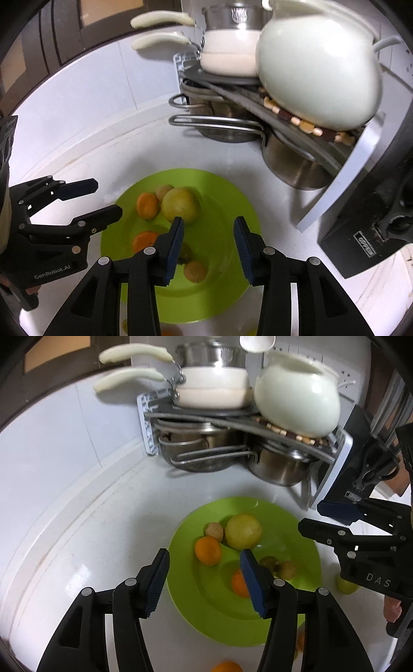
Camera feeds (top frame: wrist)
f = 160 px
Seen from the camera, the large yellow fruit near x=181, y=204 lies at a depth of 0.180 meters.
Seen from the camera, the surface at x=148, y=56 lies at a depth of 0.273 meters.
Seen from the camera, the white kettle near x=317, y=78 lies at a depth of 0.083 meters.
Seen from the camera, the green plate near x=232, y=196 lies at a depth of 0.216 meters.
